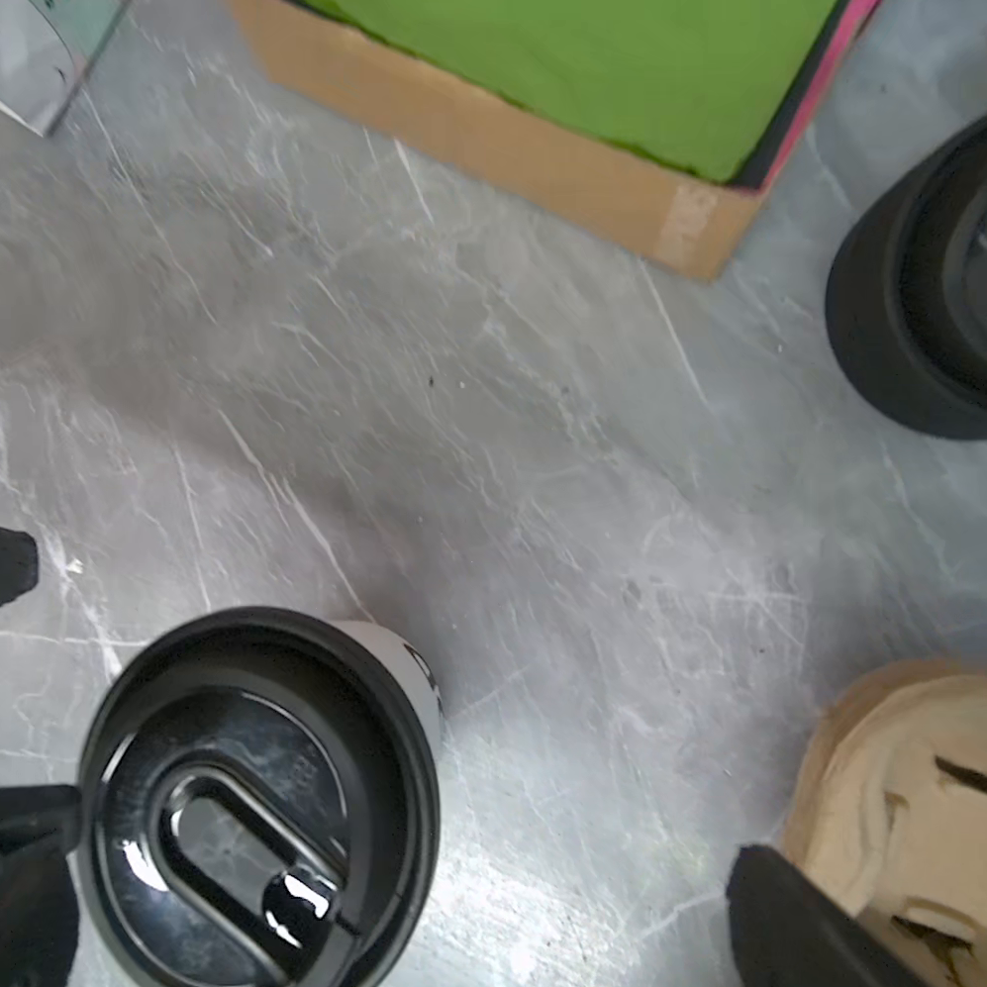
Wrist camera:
[request] Work out how far left or right the green paper napkin at (553, 16) is from the claw.
[A] left 4.8cm
[B] right 4.8cm
[reply] [B]
[request] How much must you move, and which ways, to put your fingers on the brown cardboard box at (499, 140)?
[A] right 3.1cm, then down 9.0cm, then forward 19.7cm
[B] left 3.1cm, then down 9.0cm, then forward 19.7cm
[C] left 3.1cm, then up 9.0cm, then forward 19.7cm
[D] right 3.1cm, then up 9.0cm, then forward 19.7cm
[reply] [D]
[request] How far should I advance the hand so its fingertips are level with the green paper napkin at (553, 16)?
[A] 20.1cm
[B] 37.9cm
[reply] [A]
